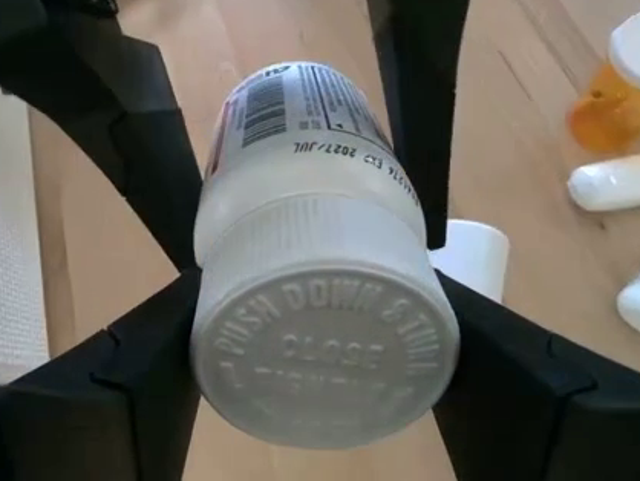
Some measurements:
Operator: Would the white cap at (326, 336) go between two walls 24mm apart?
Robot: no
